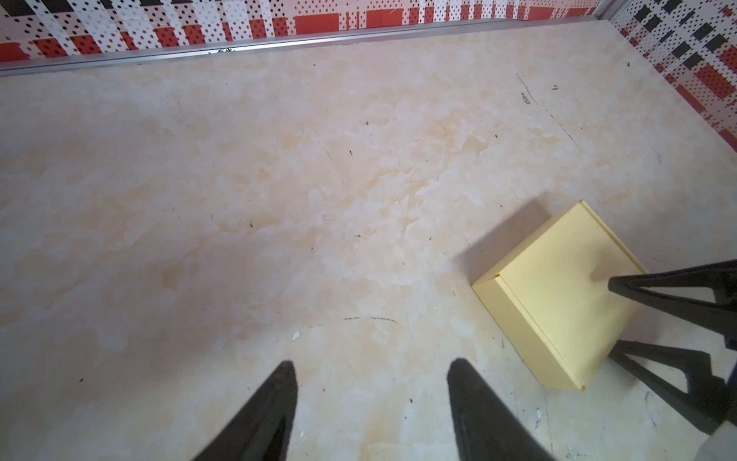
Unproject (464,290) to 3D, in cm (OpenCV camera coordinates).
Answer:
(9.0, 5.9, 26.0)

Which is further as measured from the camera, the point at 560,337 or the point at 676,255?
the point at 676,255

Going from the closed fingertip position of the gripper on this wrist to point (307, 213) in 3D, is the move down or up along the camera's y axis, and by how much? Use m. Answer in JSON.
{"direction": "up", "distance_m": 0.064}

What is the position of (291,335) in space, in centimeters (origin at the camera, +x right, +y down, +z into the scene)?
(-6.8, 8.4, 21.5)

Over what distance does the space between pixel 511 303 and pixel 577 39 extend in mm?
568

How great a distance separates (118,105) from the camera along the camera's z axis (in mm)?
263

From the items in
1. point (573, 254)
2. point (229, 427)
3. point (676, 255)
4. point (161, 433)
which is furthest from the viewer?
point (676, 255)

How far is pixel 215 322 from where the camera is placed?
20.8 centimetres

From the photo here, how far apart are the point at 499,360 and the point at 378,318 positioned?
12.0 centimetres

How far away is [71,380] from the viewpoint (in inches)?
7.03

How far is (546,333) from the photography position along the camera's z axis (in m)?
0.214

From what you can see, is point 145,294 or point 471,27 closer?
point 145,294

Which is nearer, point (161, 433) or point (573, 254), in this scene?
point (161, 433)

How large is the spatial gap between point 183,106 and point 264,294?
213mm

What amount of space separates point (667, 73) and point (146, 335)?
955 mm

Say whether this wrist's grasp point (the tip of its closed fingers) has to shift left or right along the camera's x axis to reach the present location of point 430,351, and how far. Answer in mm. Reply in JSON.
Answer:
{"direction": "right", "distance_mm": 51}

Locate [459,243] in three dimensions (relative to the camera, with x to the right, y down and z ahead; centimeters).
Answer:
(9.2, 1.6, 28.0)

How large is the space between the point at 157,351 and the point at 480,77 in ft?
1.606

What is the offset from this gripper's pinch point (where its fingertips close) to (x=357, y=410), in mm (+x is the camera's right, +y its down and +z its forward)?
(-12, 84, 111)

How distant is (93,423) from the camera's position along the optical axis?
0.567ft

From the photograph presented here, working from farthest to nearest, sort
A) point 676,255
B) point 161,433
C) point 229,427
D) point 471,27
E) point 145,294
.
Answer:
point 471,27 → point 676,255 → point 145,294 → point 161,433 → point 229,427

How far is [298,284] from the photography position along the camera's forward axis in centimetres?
23.2

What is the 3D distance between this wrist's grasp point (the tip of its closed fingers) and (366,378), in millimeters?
137

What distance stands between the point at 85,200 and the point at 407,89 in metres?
0.358

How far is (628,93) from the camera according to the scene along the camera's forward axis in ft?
1.529

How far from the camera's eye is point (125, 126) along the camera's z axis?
0.256m

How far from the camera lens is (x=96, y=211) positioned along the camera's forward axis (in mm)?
222
